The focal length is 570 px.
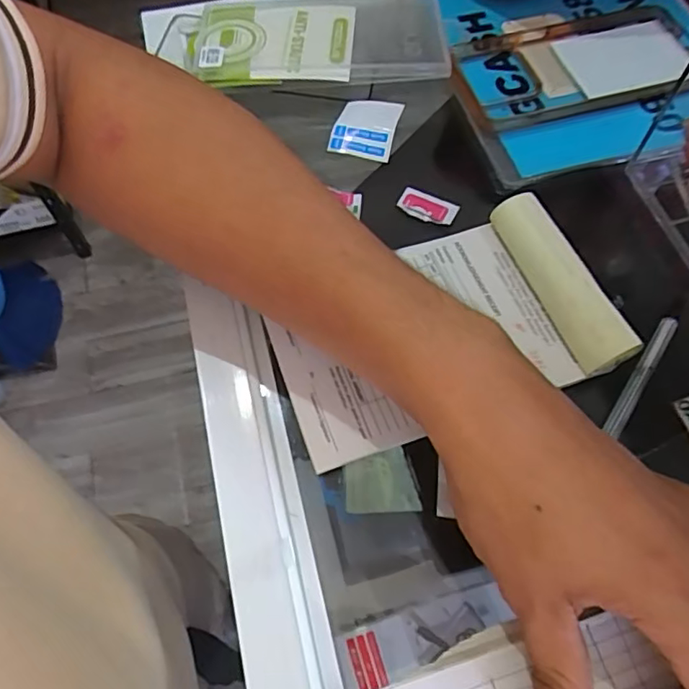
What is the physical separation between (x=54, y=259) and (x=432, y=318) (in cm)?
156.0

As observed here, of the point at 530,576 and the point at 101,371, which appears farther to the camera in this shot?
the point at 101,371

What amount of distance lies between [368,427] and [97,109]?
0.603 feet

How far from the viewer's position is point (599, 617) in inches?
9.30

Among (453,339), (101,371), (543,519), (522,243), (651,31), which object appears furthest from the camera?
(101,371)

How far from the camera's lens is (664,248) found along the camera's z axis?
16.49 inches

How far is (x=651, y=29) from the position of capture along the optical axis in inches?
16.44

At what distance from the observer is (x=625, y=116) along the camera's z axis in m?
0.378

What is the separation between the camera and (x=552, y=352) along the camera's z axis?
297mm

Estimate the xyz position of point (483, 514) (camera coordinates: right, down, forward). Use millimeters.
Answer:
(52, 64, 214)

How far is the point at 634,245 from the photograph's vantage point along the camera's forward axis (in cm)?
42.2

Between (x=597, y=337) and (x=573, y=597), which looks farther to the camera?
(x=597, y=337)

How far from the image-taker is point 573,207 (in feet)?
1.287

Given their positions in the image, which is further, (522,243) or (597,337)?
(522,243)

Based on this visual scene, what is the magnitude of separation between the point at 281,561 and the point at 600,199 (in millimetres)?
307

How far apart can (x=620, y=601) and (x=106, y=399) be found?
1.396m

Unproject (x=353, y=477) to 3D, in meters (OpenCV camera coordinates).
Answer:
(0.012, 0.179, 0.763)

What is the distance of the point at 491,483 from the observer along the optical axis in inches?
8.27

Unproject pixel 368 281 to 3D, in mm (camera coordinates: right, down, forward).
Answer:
(10, -26, 231)

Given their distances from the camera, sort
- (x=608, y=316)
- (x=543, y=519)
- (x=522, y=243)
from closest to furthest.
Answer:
1. (x=543, y=519)
2. (x=608, y=316)
3. (x=522, y=243)

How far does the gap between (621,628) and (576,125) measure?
30.2cm

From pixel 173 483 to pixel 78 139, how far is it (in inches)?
47.30

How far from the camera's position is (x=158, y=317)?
1503 mm
